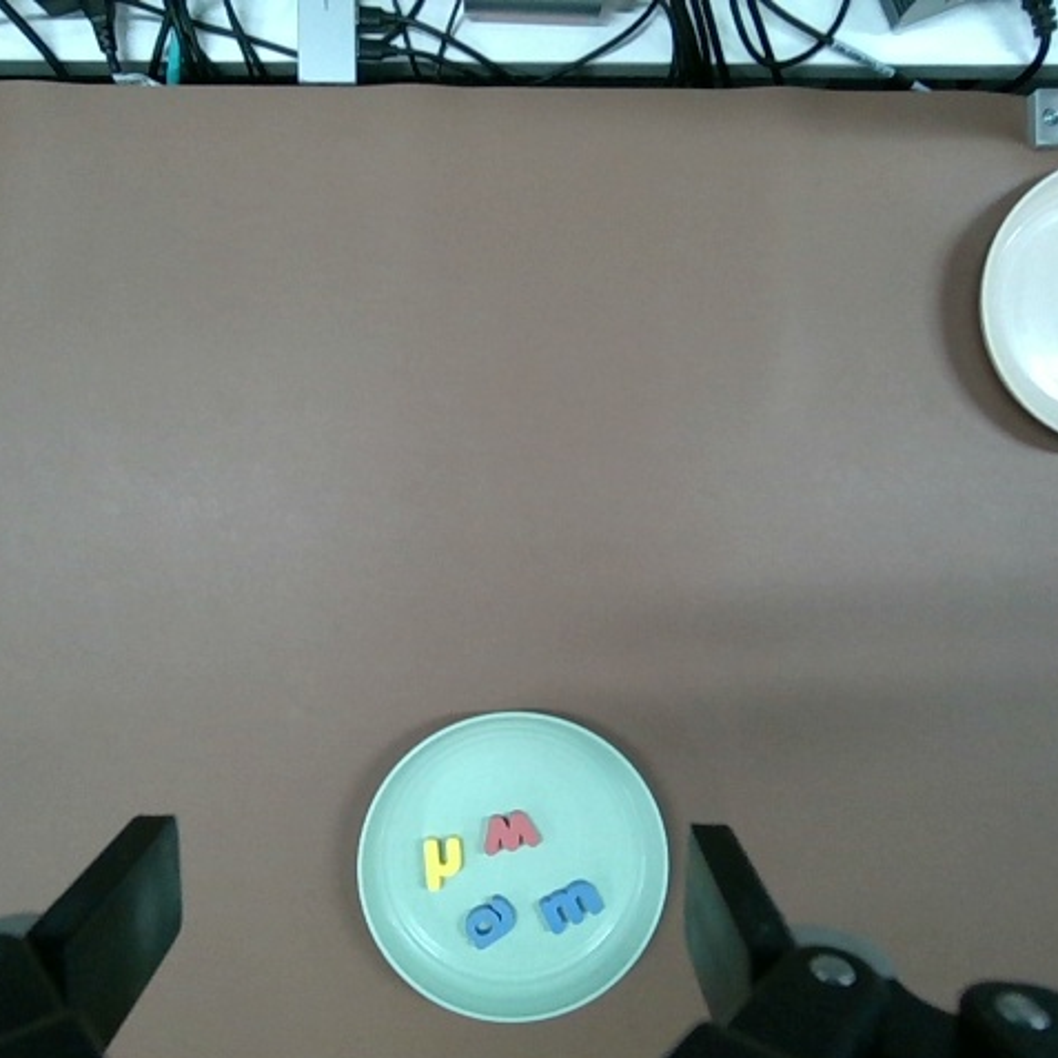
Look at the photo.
| the round pale mint-green plate physical width | 198 millimetres |
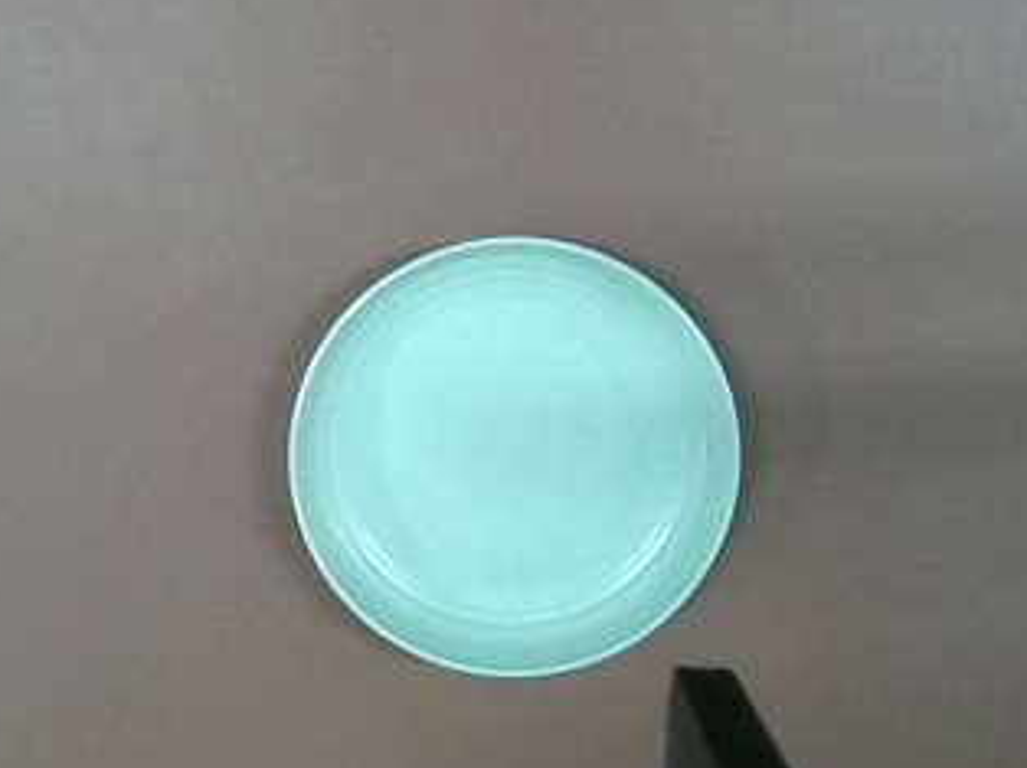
| the green plate physical width | 198 millimetres |
